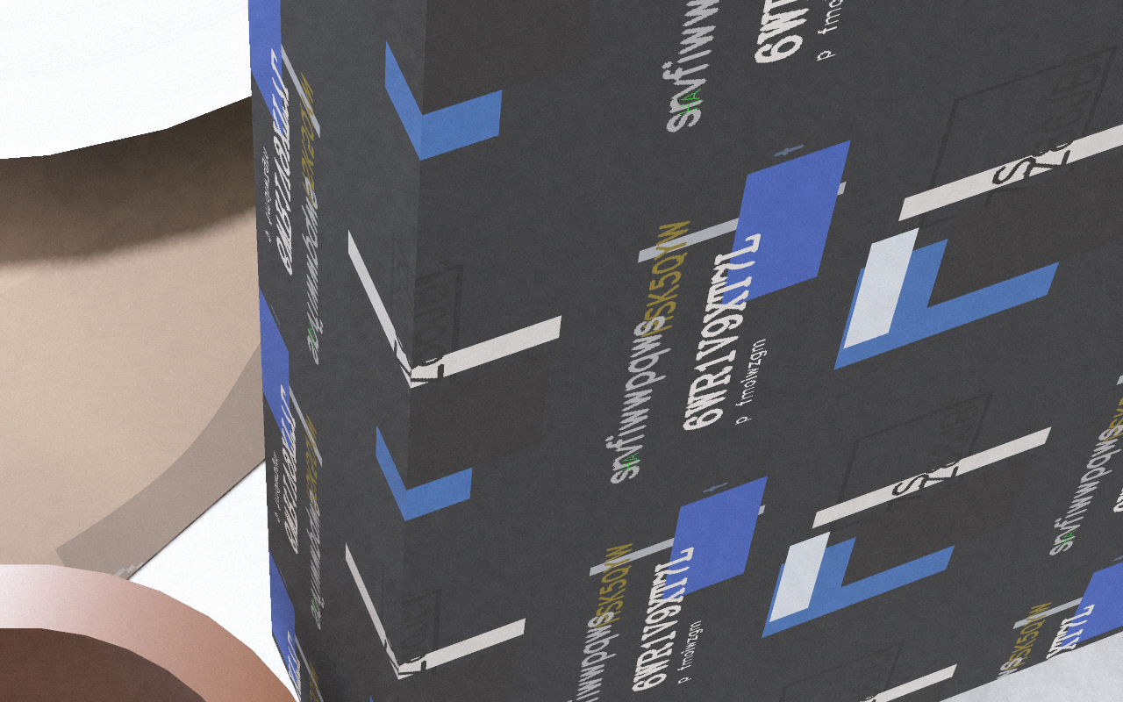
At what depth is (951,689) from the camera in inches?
20.94

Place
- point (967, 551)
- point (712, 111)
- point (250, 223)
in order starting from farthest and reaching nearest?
point (250, 223) → point (967, 551) → point (712, 111)

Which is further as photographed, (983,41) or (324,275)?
(324,275)

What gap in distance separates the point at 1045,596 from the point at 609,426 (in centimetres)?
14.0

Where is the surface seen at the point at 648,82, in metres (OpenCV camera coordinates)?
(0.009, -0.027, 0.331)

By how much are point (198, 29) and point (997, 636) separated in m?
0.18

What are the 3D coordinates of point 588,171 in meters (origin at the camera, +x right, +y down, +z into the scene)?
(0.003, -0.019, 0.341)

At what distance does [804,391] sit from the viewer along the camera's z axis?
0.41m

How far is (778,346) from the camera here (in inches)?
15.59

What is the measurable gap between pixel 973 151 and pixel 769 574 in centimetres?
10.1

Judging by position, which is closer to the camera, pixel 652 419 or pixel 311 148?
pixel 311 148

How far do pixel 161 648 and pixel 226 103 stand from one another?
0.387 ft

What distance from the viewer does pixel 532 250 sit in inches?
13.80

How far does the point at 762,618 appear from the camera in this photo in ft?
1.54

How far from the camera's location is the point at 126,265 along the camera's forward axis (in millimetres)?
567

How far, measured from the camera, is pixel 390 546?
1.340ft

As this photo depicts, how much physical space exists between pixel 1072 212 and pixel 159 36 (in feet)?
0.73

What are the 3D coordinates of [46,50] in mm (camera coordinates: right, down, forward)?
(-90, -53, 574)

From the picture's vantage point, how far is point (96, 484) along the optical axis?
545 mm

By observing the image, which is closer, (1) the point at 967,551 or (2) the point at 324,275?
(2) the point at 324,275

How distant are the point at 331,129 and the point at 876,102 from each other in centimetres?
6.0

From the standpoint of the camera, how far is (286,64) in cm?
37.3

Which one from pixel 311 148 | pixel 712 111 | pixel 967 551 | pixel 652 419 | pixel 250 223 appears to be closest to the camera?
pixel 712 111
